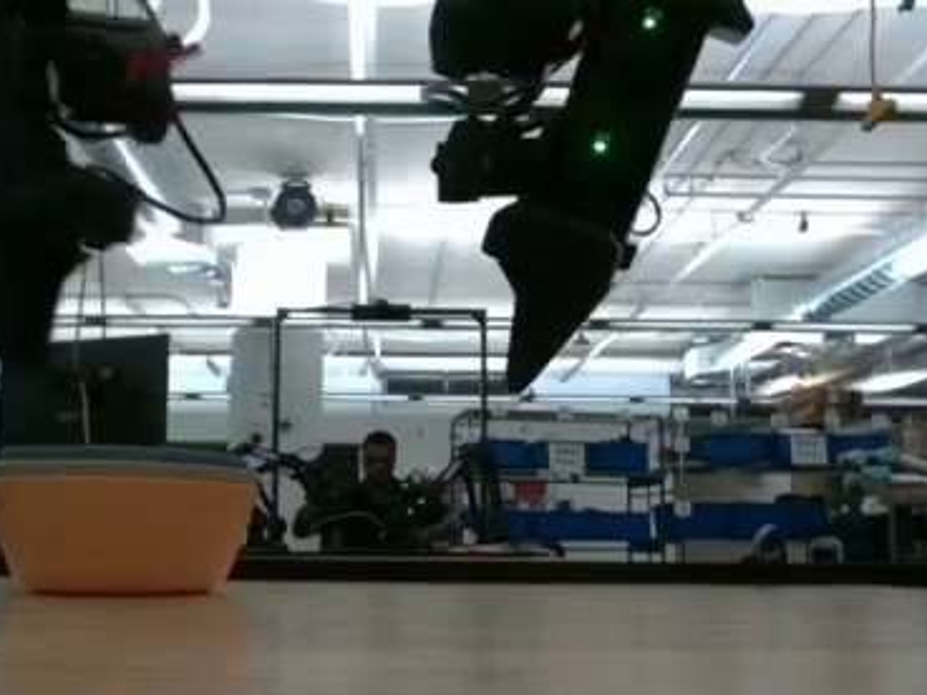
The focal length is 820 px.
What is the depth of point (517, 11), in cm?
40.2
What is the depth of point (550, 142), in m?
0.420
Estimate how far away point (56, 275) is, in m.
0.496
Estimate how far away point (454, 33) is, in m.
0.419
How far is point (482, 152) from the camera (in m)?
0.415
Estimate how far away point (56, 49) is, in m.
0.507
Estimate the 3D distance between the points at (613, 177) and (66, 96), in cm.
33.8
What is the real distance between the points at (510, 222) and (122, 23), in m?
0.324
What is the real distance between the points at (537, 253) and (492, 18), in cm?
13.1
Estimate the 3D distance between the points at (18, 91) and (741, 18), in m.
0.395
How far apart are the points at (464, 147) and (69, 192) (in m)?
0.210
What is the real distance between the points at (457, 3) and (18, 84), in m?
0.261
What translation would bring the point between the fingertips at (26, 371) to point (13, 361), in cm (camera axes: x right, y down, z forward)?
-1.0, -0.7, 0.5
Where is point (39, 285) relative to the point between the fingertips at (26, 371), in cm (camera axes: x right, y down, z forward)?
1.6, -4.9, -2.0
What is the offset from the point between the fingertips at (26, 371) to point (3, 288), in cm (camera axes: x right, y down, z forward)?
0.4, -4.4, -3.8
